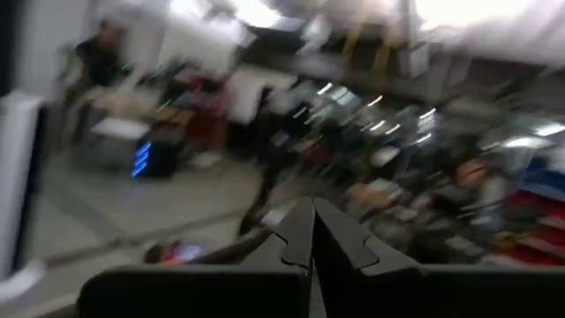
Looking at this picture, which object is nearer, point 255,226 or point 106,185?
point 255,226

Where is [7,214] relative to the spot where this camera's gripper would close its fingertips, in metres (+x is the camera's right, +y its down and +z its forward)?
(-1.378, 0.233, 1.283)

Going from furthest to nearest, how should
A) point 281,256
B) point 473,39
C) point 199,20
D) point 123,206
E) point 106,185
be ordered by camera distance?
point 199,20
point 473,39
point 106,185
point 123,206
point 281,256

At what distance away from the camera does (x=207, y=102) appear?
4184 millimetres

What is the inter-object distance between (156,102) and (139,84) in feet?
0.990

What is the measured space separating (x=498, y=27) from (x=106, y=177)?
476.0cm

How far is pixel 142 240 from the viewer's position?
2.204 m

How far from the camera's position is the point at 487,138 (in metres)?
3.500

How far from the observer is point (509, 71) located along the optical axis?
3489 mm

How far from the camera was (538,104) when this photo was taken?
341.5 cm

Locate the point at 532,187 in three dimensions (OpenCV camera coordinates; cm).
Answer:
(269.6, 27.0, 308.0)

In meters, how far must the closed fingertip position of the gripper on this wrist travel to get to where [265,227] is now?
0.749

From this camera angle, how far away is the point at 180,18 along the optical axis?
3700 mm

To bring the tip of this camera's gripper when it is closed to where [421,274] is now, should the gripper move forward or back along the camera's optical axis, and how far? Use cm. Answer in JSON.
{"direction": "back", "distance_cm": 7.2}

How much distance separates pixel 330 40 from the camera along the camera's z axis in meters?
3.996

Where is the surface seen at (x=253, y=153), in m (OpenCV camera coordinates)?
(-0.484, -0.147, 4.378)

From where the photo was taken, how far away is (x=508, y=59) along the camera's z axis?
346.2 centimetres

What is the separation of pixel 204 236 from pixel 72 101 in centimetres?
228.7

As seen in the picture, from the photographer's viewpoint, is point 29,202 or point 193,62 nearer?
point 29,202

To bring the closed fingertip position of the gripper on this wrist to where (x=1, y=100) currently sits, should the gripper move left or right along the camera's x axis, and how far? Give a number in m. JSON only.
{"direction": "left", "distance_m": 1.301}

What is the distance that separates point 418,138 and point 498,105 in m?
1.034

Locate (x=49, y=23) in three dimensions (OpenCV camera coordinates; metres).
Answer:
(-2.377, -1.407, 2.853)

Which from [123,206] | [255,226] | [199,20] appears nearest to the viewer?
[255,226]

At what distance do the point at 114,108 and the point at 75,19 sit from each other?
997mm

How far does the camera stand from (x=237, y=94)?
4.289 metres

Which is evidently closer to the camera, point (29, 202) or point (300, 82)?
point (29, 202)

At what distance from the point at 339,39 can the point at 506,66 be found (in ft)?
6.900
